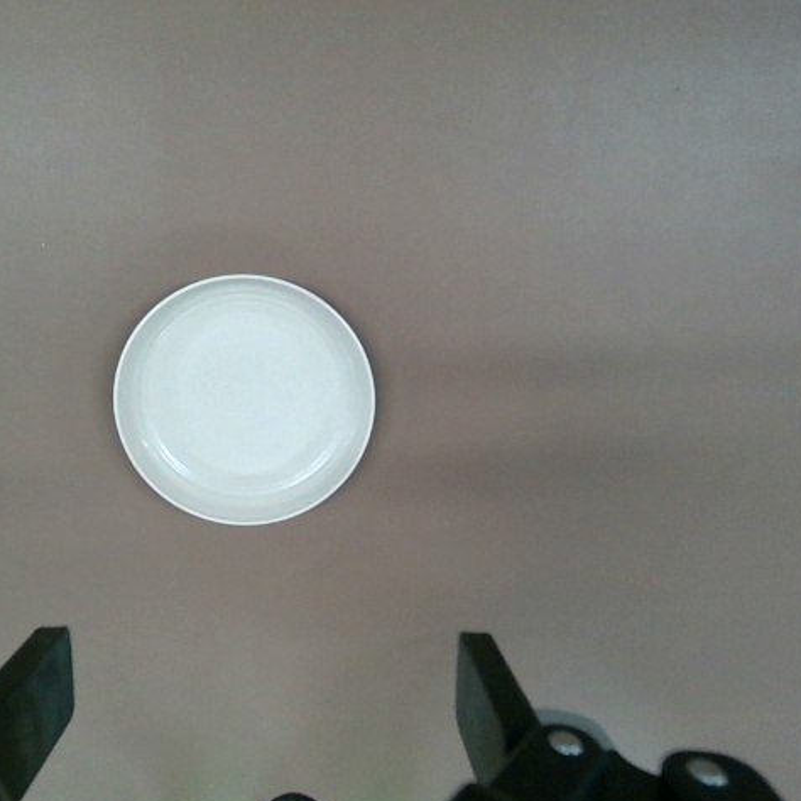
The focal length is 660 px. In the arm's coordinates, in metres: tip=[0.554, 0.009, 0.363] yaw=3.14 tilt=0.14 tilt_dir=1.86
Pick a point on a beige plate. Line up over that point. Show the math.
Beige plate: at (245, 401)
Where the gripper would land: (276, 372)
Gap right in the image ≈ -0.025 m
Gap up in the image ≈ -0.023 m
Image right, in the arm's axes = (cos(yaw), sin(yaw)) = (cos(3.14), sin(3.14)) = (-1.000, 0.002)
Image up, in the arm's axes = (-sin(yaw), cos(yaw)) = (-0.002, -1.000)
Move = gap right × image right + gap up × image up = -0.025 × (-1.000, 0.002) + (-0.023) × (-0.002, -1.000) = (0.025, 0.023) m
New position = tip + move = (0.554, 0.009) + (0.025, 0.023) = (0.579, 0.032) m
Distance to move = √(0.025² + 0.023²) = 0.034 m
Lined up already (within 0.02 m)? 0.034 ≥ 0.02, so no
